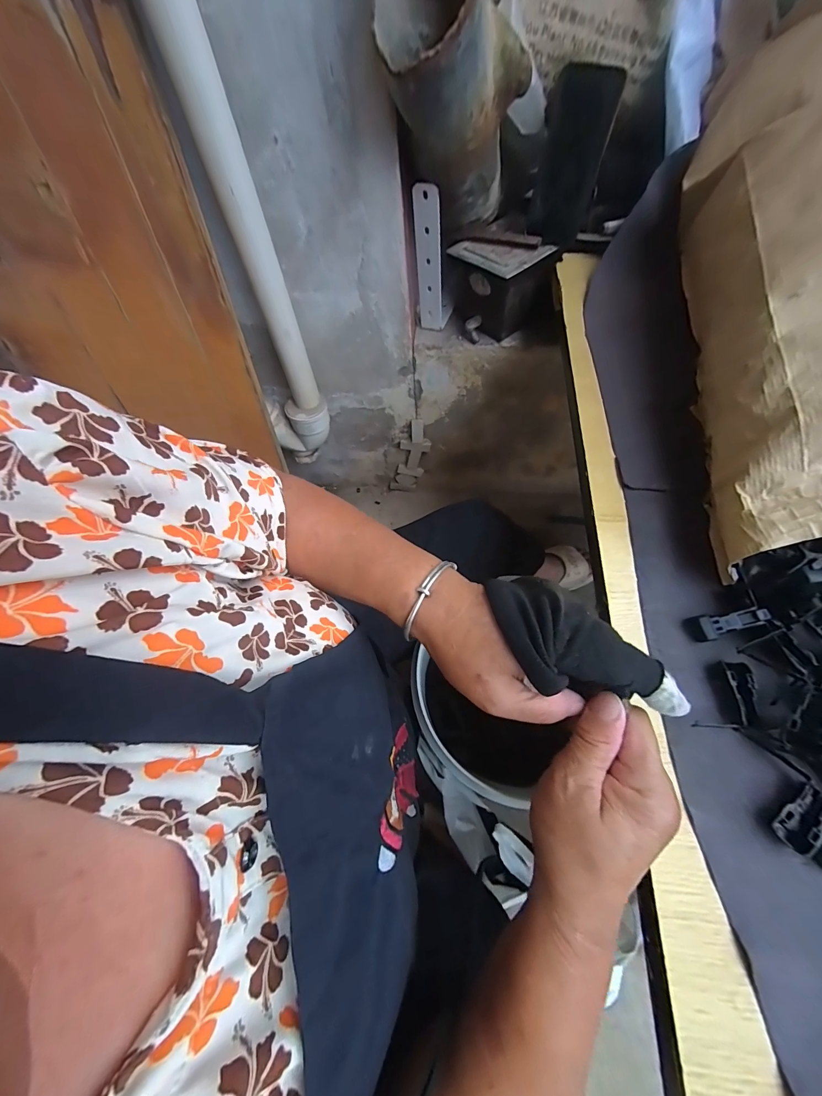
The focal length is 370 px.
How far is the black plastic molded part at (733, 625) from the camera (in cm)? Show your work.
Endpoints: (687, 630), (772, 618)
Actual size: about 6.8 cm
Apparent size = sqrt((772 - 687)^2 + (630 - 618)^2) = 86 px
Distance = focal length * actual size / apparent size = 370 * 6.8 / 86 = 29.3 cm
